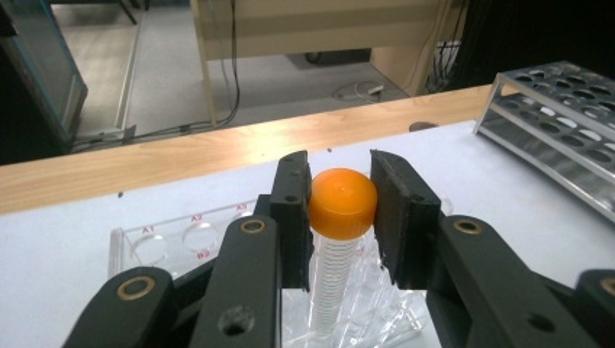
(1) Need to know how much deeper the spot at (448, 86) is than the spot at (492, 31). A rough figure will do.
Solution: 21 centimeters
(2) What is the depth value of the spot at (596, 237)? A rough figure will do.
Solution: 26 centimeters
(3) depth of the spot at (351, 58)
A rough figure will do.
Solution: 230 centimeters
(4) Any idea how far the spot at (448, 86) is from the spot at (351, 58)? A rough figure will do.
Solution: 105 centimeters
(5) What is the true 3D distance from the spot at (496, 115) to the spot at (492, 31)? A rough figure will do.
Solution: 110 centimeters
